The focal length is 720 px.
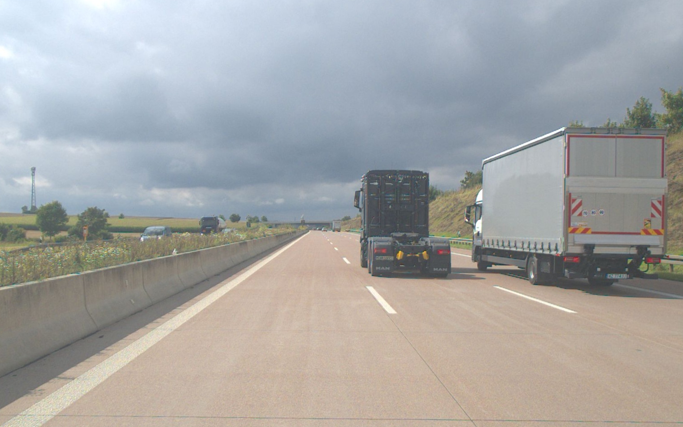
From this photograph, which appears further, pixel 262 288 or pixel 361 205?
pixel 361 205

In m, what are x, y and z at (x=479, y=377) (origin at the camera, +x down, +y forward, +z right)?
(1.64, 7.63, 1.45)

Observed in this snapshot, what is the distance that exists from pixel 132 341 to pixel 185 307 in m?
4.18

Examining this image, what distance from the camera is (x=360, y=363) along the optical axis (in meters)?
8.25

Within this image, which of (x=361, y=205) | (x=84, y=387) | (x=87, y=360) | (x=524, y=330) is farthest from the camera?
(x=361, y=205)

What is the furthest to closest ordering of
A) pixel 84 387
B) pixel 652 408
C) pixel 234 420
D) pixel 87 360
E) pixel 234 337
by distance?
pixel 234 337 → pixel 87 360 → pixel 84 387 → pixel 652 408 → pixel 234 420

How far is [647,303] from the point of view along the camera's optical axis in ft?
50.9

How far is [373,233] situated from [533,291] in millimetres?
8629

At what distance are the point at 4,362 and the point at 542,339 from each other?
22.7 feet

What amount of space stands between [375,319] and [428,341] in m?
2.44

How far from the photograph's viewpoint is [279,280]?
2071 cm

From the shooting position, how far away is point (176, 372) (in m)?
7.52

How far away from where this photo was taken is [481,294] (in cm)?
1734

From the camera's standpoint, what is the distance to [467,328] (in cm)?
1125

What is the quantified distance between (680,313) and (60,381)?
37.3 feet

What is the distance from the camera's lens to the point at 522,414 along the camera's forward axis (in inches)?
241

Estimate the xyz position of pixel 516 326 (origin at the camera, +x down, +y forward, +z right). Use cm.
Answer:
(172, 1157, 278)

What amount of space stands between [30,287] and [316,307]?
21.2ft

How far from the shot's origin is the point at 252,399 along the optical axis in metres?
6.44

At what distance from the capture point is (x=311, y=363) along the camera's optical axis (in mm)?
8165

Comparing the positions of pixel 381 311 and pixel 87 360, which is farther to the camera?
pixel 381 311

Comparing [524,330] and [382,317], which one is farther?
[382,317]

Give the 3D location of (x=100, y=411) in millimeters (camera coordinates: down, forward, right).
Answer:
(1572, 5960, -2007)
